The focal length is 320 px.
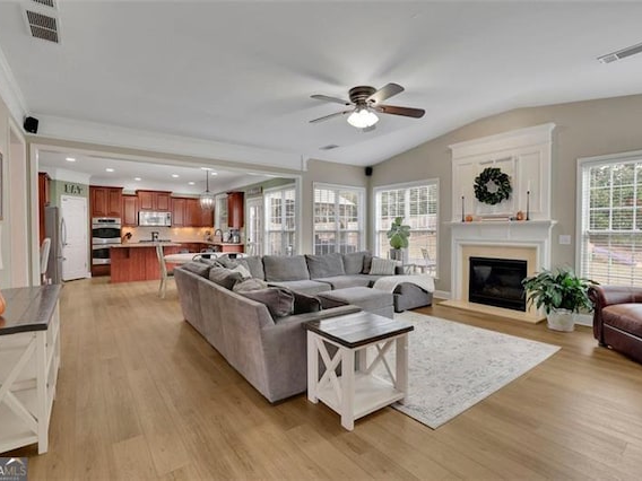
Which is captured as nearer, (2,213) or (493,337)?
(2,213)

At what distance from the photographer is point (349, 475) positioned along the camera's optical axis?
1.72 meters

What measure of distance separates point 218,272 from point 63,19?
7.83 feet

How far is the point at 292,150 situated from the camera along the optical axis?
627cm

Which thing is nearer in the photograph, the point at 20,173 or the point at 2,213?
the point at 2,213

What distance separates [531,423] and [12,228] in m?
5.52

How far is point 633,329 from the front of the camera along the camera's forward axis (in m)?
3.18

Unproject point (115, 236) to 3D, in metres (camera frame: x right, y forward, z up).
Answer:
(-5.78, 9.04, 0.11)

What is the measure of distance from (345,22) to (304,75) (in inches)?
33.9

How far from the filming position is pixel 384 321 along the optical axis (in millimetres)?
2541

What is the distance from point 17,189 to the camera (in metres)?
3.89

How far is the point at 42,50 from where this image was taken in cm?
270

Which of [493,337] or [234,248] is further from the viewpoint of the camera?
[234,248]

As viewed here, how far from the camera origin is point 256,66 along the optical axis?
122 inches

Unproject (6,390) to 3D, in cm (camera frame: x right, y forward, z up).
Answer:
(-171, 174, -81)

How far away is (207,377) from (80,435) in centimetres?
98

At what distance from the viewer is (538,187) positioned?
4.82 meters

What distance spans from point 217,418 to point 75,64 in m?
3.32

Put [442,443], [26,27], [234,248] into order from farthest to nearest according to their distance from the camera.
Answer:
[234,248] > [26,27] > [442,443]

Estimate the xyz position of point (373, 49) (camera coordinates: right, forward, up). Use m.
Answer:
(0.47, 2.88, 1.71)

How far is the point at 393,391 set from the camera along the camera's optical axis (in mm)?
2440

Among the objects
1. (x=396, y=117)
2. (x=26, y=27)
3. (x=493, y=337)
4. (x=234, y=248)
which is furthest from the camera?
(x=234, y=248)

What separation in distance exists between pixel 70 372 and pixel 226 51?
326cm
